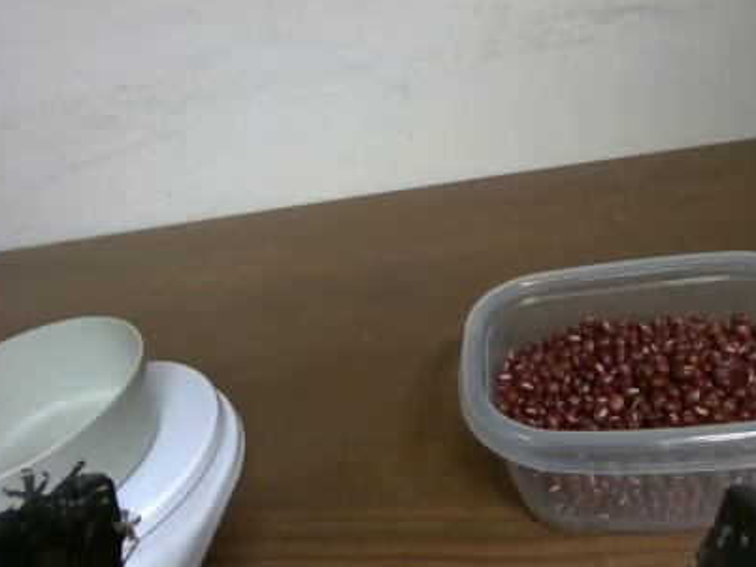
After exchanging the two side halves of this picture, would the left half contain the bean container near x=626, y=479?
Yes.
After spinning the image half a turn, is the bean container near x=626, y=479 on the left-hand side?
Yes.
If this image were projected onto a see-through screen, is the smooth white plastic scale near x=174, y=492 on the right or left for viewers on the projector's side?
Left.
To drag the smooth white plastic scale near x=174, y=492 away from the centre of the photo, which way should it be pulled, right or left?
Left.
